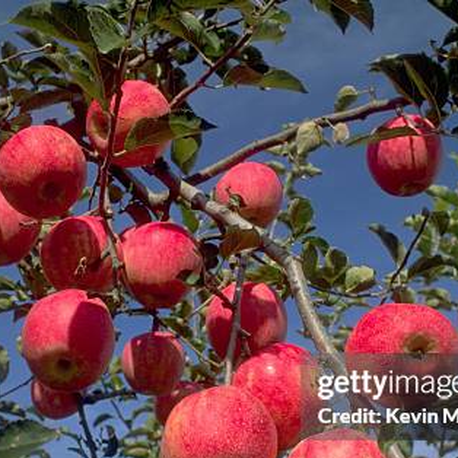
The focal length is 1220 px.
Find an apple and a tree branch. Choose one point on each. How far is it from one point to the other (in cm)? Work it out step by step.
Apple: pixel (218, 447), depth: about 76.7 cm
Tree branch: pixel (290, 136), depth: about 97.2 cm
Offset in the image plane: about 23.0 cm
Depth offset = 97.2 - 76.7 = 20.5 cm
Distance = sqrt(offset in the image plane^2 + depth offset^2) = sqrt(23.0^2 + 20.5^2) = 30.8 cm
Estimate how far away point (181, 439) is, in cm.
78.7
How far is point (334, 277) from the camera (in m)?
0.95
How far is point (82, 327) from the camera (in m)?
0.88
